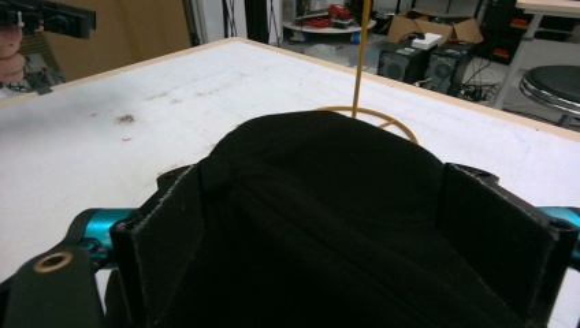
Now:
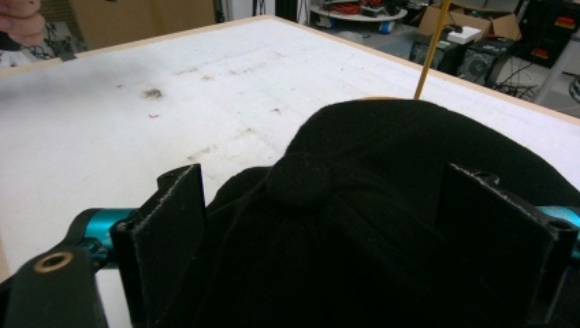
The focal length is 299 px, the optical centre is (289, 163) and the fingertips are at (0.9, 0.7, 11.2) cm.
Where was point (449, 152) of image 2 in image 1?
[343, 149]
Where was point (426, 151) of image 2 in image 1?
[324, 149]
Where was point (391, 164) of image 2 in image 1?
[295, 161]
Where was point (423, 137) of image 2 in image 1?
[321, 139]
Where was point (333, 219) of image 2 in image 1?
[235, 200]
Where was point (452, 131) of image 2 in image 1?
[344, 133]
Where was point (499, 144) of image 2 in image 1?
[385, 140]
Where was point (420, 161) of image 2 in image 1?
[319, 158]
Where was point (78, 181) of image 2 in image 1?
[59, 202]
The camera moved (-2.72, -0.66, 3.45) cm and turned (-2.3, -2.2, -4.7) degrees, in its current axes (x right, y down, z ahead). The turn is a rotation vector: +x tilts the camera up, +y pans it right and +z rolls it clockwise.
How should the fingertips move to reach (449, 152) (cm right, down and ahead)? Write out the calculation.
Match in image 1: (343, 149)
Lens distortion: small
With the camera's turn undone = (343, 149) rotated by (2.3, 2.2, 4.7) degrees = (357, 142)
Parallax in x = 357 − 449 = -92 px
Pixels from centre = 357 − 289 = 68 px
Depth = (focal length × move right − pixels from centre × move ahead) / parallax = (299 × (-2.72) − 68 × 3.45) / (-92) = (-813.28 − 234.6) / (-92) = -1047.88 / (-92) = 11.4 cm
Right of the camera = (x − centre x) × depth / focal length = (449 − 289) × 11.4 / 299 = 6.1 cm
Down from the camera = (y − centre y) × depth / focal length = (152 − 163) × 11.4 / 299 = -0.4 cm
From the fingertips = (right, down, depth) − fingertips = (6.1, -0.4, 11.4) − (0.9, 0.7, 11.2) = (5.2, -1.1, 0.2) cm
Would closing now pinch that exact spot? no
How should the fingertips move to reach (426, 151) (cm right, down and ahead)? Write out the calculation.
Match in image 1: (324, 149)
Lens distortion: small
With the camera's turn undone = (324, 149) rotated by (2.3, 2.2, 4.7) degrees = (337, 140)
Parallax in x = 337 − 426 = -89 px
Pixels from centre = 337 − 289 = 48 px
Depth = (focal length × move right − pixels from centre × move ahead) / parallax = (299 × (-2.72) − 48 × 3.45) / (-89) = (-813.28 − 165.6) / (-89) = -978.88 / (-89) = 11.0 cm
Right of the camera = (x − centre x) × depth / focal length = (426 − 289) × 11.0 / 299 = 5.0 cm
Down from the camera = (y − centre y) × depth / focal length = (151 − 163) × 11.0 / 299 = -0.4 cm
From the fingertips = (right, down, depth) − fingertips = (5.0, -0.4, 11.0) − (0.9, 0.7, 11.2) = (4.1, -1.1, -0.2) cm
Would closing now pinch that exact spot? maybe
